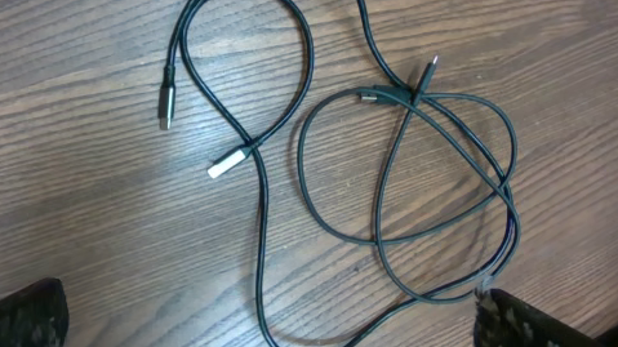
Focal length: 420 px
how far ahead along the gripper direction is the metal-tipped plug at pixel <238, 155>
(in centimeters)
It's 19.7 centimetres.
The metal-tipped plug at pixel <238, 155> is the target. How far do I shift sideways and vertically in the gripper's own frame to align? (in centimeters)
Go 2.8 centimetres to the left and 5.8 centimetres down.
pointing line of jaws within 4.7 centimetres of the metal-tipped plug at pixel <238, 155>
no
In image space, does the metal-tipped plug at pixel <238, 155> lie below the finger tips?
No.
